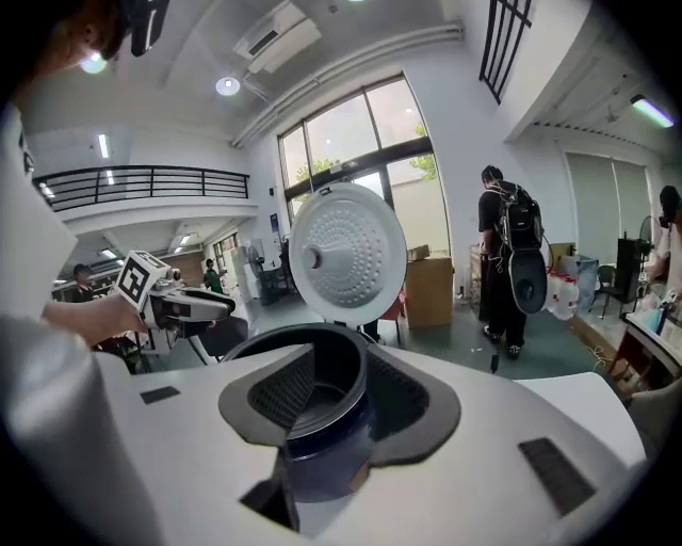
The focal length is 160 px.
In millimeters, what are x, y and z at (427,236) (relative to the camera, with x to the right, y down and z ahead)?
(1532, -516, 2639)

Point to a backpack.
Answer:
(512, 256)

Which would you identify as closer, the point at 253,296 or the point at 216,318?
the point at 216,318

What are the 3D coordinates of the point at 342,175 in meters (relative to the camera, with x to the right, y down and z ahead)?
(0.023, -1.866, 3.095)

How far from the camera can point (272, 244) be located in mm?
3993

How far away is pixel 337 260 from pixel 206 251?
743.1cm

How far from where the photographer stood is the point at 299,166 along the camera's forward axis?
139.67 inches

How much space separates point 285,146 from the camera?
3.647 meters

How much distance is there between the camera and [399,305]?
1.564 meters

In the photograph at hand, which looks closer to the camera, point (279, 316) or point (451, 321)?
point (451, 321)

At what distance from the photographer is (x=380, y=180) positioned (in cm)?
280.4

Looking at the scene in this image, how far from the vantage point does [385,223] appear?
0.232 metres

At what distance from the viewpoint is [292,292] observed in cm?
394.4

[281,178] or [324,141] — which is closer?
[324,141]

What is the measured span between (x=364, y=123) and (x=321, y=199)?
144.73 inches

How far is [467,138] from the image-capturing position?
67.84 inches

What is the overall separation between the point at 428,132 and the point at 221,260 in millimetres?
7058

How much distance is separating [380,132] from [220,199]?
3.839 m
